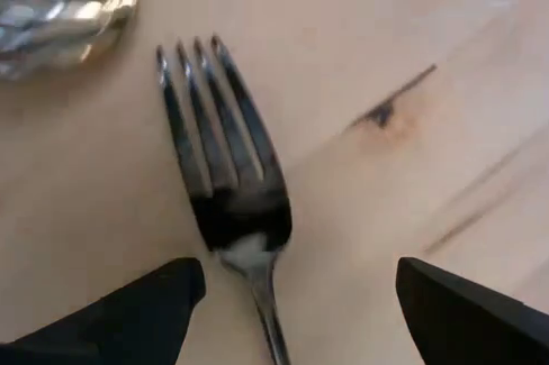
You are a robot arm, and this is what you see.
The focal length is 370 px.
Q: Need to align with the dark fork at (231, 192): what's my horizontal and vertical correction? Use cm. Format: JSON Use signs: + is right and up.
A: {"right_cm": -1.5, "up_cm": 2.8}
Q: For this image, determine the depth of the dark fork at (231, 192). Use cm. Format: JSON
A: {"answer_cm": 9.0}
